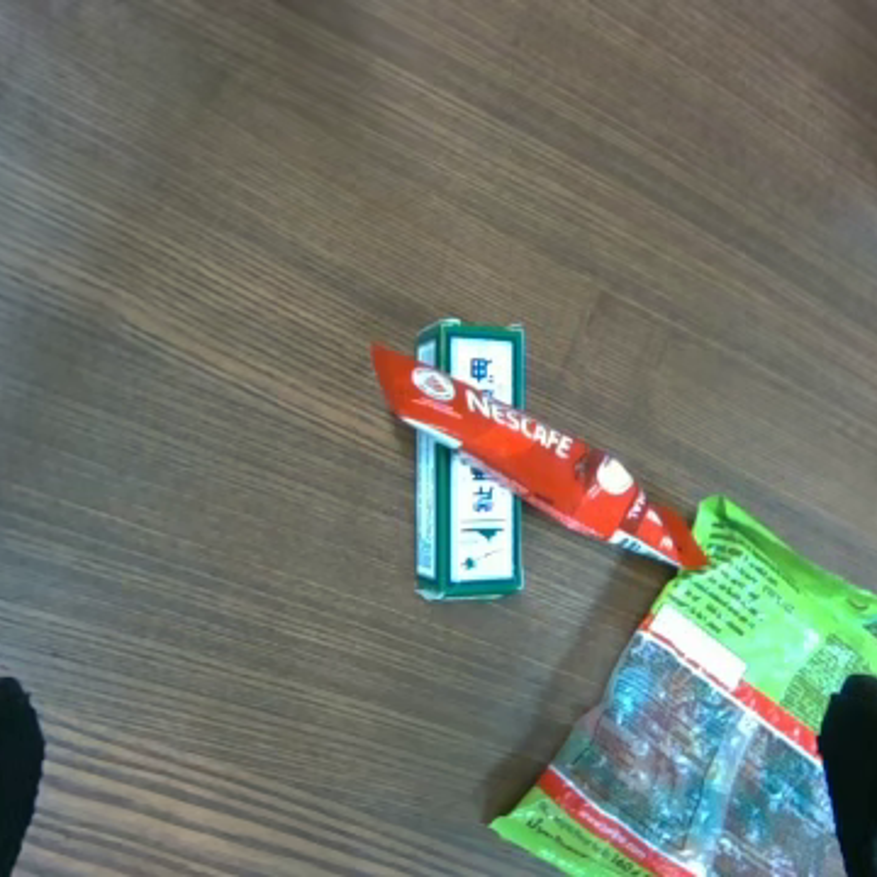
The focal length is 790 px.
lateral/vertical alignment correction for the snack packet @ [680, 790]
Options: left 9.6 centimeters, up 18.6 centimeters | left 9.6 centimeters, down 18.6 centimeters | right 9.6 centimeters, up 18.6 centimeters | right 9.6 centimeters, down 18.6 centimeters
right 9.6 centimeters, down 18.6 centimeters
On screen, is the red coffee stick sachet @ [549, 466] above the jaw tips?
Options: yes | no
yes
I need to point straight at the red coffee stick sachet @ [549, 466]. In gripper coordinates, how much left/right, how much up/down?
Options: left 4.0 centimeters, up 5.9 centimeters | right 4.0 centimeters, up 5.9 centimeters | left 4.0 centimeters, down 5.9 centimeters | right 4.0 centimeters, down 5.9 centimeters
right 4.0 centimeters, down 5.9 centimeters
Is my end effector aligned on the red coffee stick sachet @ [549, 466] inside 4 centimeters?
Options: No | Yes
No
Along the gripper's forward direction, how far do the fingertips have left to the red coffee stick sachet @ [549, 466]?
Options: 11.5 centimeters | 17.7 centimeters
17.7 centimeters
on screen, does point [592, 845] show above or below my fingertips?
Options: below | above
below
